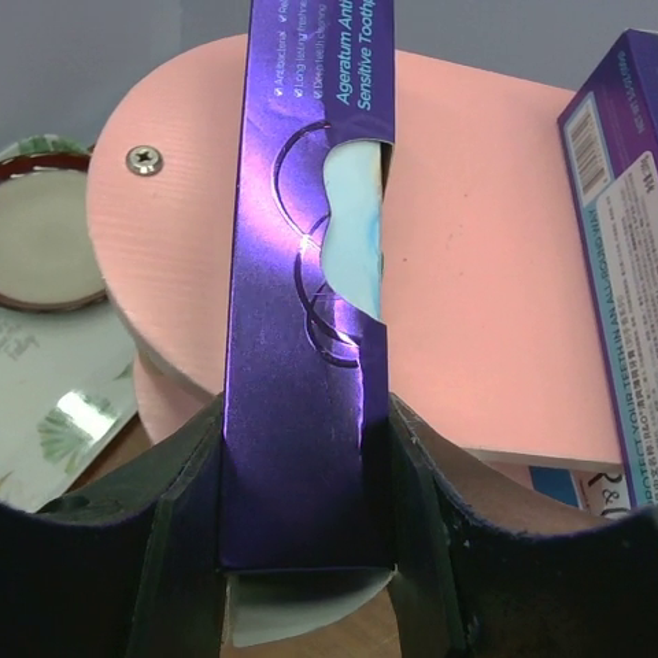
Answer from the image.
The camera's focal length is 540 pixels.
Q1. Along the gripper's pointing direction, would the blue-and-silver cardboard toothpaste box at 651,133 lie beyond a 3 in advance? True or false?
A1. true

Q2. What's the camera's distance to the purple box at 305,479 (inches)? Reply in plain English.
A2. It's roughly 4.7 in from the lens.

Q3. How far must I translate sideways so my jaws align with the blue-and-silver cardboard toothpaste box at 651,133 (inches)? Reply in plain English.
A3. Probably 4.6 in right.

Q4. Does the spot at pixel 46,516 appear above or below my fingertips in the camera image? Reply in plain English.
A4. The spot at pixel 46,516 appears below the fingertips in the camera image.

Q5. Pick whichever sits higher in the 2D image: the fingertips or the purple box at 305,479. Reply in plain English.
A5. The fingertips are higher in the 2D image.

